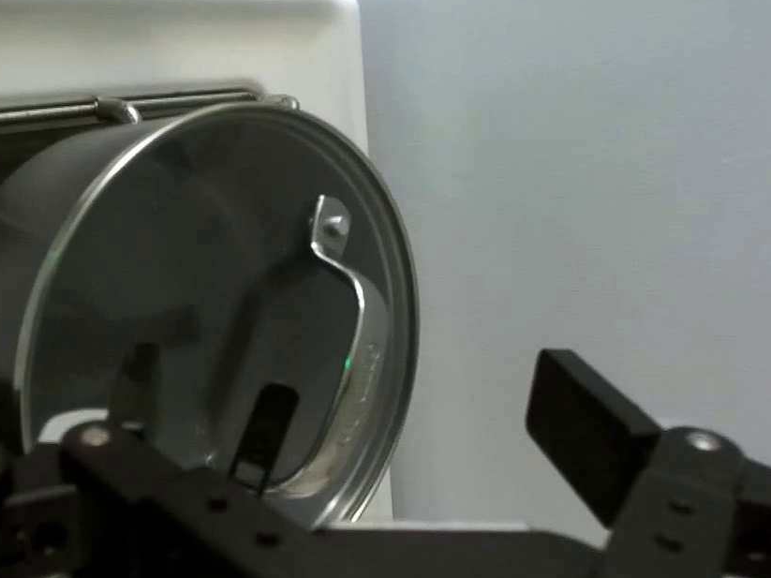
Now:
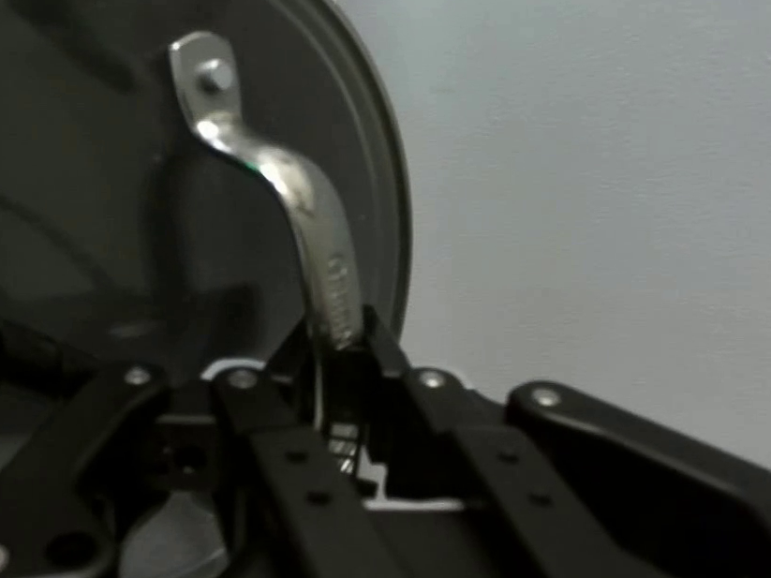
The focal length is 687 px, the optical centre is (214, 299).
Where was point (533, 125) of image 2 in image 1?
[536, 203]
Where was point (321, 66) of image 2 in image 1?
[358, 195]
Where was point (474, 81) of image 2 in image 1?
[485, 164]
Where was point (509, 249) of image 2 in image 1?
[519, 307]
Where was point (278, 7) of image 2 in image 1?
[326, 158]
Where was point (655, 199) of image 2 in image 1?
[641, 268]
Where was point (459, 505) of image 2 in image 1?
on the gripper
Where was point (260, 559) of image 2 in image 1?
on the gripper
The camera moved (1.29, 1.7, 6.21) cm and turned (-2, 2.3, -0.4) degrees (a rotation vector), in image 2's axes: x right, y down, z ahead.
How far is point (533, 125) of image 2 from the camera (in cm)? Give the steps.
In image 1: (536, 203)
Lens distortion: small
Without the rotation = (536, 203) rotated by (2, -2.3, 0.4) degrees = (505, 182)
Disparity in y = 182 − 125 = 57 px
Pixels from centre = 182 − 299 = -117 px
Depth = (focal length × move down − pixels from centre × move ahead) / disparity = (687 × 1.7 − (-117) × 6.21) / 57 = (1167.9 − (-726.57)) / 57 = 1894.47 / 57 = 33.2 cm
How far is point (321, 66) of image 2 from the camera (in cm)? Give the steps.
In image 1: (358, 195)
Lens distortion: small
Without the rotation = (358, 195) rotated by (2, -2.3, 0.4) degrees = (331, 172)
Disparity in y = 172 − 66 = 106 px
Pixels from centre = 172 − 299 = -127 px
Depth = (focal length × move down − pixels from centre × move ahead) / disparity = (687 × 1.7 − (-127) × 6.21) / 106 = (1167.9 − (-788.67)) / 106 = 1956.57 / 106 = 18.5 cm
